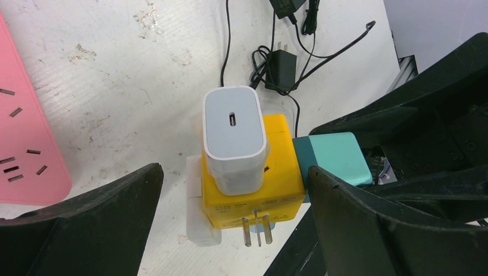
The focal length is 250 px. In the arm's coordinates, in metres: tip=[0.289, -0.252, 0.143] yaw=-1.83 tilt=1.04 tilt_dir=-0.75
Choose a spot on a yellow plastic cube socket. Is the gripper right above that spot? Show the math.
Yellow plastic cube socket: at (277, 200)
Where the gripper would land: (234, 169)
Offset right in the picture ≈ 0.015 m
Offset up in the picture ≈ -0.017 m
Picture right, in the arm's axes = (cos(yaw), sin(yaw)) = (cos(-1.83), sin(-1.83)) = (-0.256, -0.967)
Picture up, in the arm's axes = (-sin(yaw), cos(yaw)) = (0.967, -0.256)
Move = offset right × picture right + offset up × picture up = 0.015 × (-0.256, -0.967) + (-0.017) × (0.967, -0.256) = (-0.020, -0.010) m
Target = tip + move = (0.289, -0.252) + (-0.020, -0.010) = (0.269, -0.262) m
Distance to move = √((-0.020)² + (-0.010)²) = 0.022 m
Lined up (within 0.02 m)? 0.022 ≥ 0.02, so no
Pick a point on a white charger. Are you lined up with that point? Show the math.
White charger: at (236, 146)
Where the gripper would land: (234, 169)
Offset right in the picture ≈ -0.025 m
Offset up in the picture ≈ 0.015 m
Picture right, in the arm's axes = (cos(yaw), sin(yaw)) = (cos(-1.83), sin(-1.83)) = (-0.256, -0.967)
Picture up, in the arm's axes = (-sin(yaw), cos(yaw)) = (0.967, -0.256)
Move = offset right × picture right + offset up × picture up = -0.025 × (-0.256, -0.967) + 0.015 × (0.967, -0.256) = (0.021, 0.020) m
Target = tip + move = (0.289, -0.252) + (0.021, 0.020) = (0.310, -0.232) m
Distance to move = √(0.021² + 0.020²) = 0.029 m
Lined up (within 0.02 m)? 0.029 ≥ 0.02, so no
